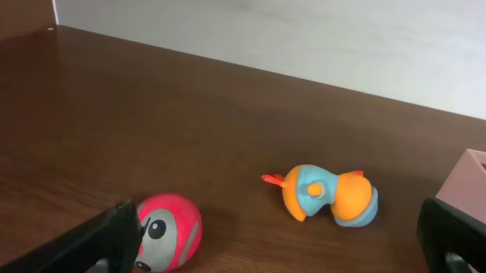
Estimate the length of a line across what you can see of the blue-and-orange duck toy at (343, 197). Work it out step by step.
Physical size: about 9.6 cm
Edges: (283, 190), (377, 201)
Apparent size = sqrt((377 - 283)^2 + (201 - 190)^2) = 95 px
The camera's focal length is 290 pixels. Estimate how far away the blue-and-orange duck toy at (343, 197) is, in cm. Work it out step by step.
Depth = focal length * physical size / apparent size = 290 * 9.6 / 95 = 29.3 cm
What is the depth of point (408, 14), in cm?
53.8
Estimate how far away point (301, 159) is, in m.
0.394
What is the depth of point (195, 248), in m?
0.230
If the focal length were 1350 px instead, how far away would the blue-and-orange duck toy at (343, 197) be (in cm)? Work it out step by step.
Depth = focal length * physical size / apparent size = 1350 * 9.6 / 95 = 136.4 cm
